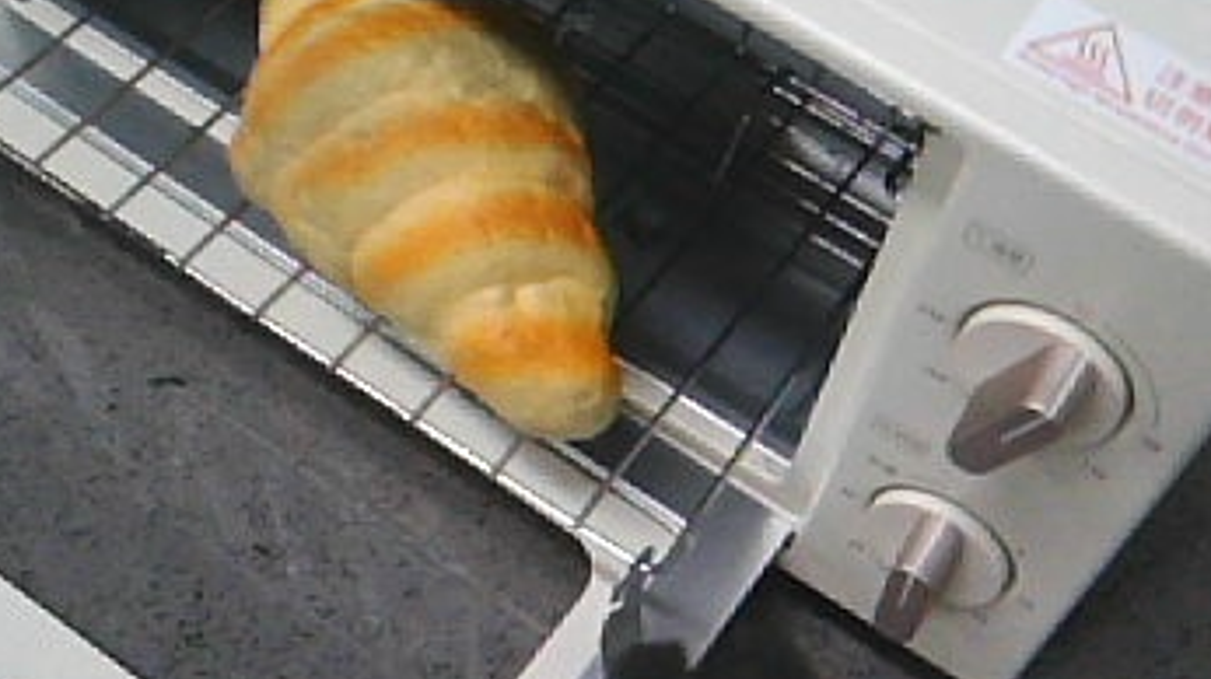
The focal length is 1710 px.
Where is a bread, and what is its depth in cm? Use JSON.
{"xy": [407, 145], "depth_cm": 38.2}
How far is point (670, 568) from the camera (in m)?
0.420
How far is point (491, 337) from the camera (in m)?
0.379
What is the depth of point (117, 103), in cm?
46.6
